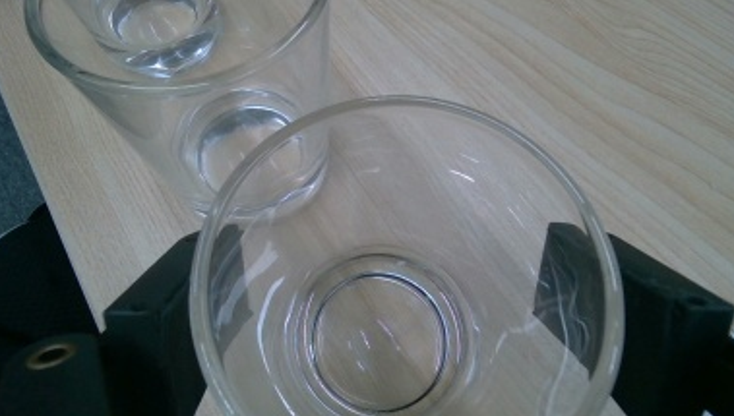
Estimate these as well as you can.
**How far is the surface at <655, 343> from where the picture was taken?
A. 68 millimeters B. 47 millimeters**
A. 68 millimeters

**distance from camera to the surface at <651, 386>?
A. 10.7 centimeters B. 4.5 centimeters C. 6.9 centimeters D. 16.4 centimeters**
C. 6.9 centimeters

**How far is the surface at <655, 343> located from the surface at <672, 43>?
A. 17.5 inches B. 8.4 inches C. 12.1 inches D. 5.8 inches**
B. 8.4 inches

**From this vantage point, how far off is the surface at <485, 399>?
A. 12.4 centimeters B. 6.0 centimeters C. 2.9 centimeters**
A. 12.4 centimeters

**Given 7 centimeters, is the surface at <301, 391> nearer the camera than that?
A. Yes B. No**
B. No

